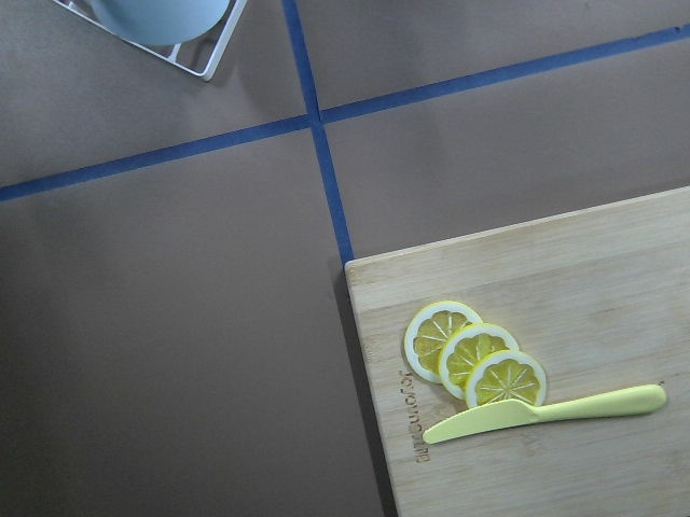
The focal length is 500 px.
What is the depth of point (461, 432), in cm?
36.7
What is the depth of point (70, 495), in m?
0.38
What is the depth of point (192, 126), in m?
0.36
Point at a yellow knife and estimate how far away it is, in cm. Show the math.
Position in the image: (640, 399)
Edges: (431, 427), (665, 394)
Size in the image = √((665 − 431)² + (427 − 394)²) = 236 px
Physical size ≈ 17.2 cm
Distance = focal length × physical size ÷ size in the image = 500 × 17.2 ÷ 236 = 36.4 cm
